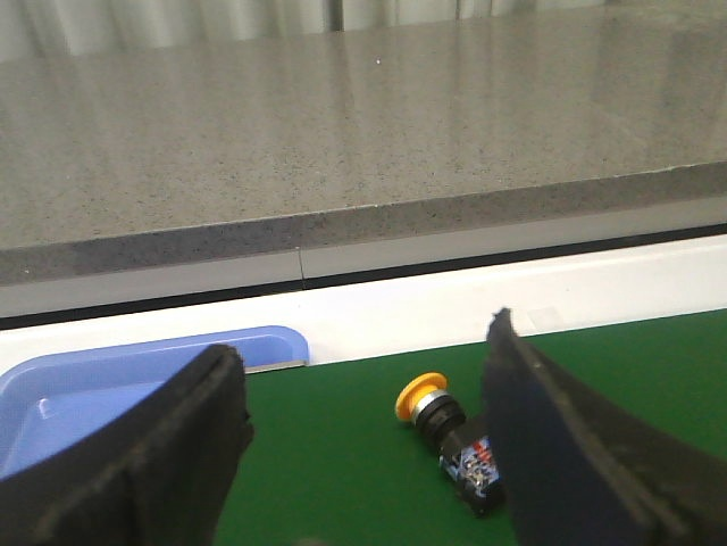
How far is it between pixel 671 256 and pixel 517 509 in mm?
568

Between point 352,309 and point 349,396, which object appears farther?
point 352,309

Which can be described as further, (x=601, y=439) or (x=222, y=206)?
(x=222, y=206)

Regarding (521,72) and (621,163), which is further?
(521,72)

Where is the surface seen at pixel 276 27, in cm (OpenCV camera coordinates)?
(-16.5, -41.2, 105.1)

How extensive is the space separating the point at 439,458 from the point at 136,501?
11.43 inches

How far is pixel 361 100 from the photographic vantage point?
30.09 inches

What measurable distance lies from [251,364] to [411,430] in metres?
0.19

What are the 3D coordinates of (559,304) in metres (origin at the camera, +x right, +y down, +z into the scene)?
(0.190, 0.055, 0.544)

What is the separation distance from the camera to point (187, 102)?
0.80m

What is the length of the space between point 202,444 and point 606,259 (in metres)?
0.57

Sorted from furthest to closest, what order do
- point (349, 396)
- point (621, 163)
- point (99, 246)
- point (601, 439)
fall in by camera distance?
point (621, 163) → point (99, 246) → point (349, 396) → point (601, 439)

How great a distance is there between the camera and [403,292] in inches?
22.59

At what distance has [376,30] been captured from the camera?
1049 mm

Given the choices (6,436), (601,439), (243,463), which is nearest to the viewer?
(601,439)

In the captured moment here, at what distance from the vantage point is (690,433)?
33.9 cm

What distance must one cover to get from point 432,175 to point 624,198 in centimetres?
19.2

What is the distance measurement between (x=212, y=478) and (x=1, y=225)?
21.92 inches

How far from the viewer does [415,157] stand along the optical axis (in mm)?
613

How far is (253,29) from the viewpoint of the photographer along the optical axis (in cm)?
104.0

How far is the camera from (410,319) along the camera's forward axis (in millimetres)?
541

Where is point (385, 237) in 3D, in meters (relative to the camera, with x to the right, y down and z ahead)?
(0.021, -0.011, 0.561)

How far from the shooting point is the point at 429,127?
0.68m
